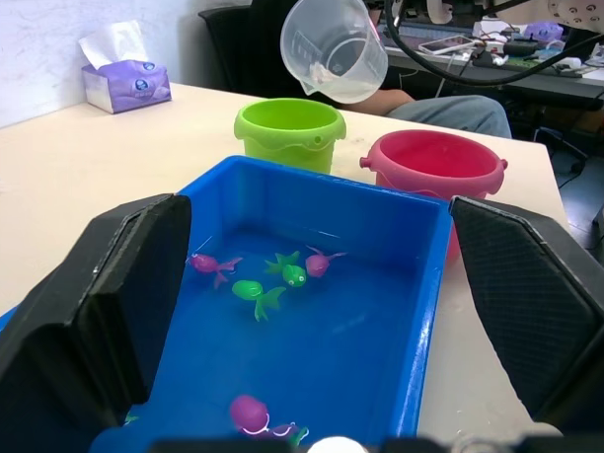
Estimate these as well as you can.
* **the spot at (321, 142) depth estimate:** 367 millimeters
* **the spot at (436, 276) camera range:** 227 millimeters
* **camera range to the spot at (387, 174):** 320 millimeters
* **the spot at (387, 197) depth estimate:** 296 millimeters
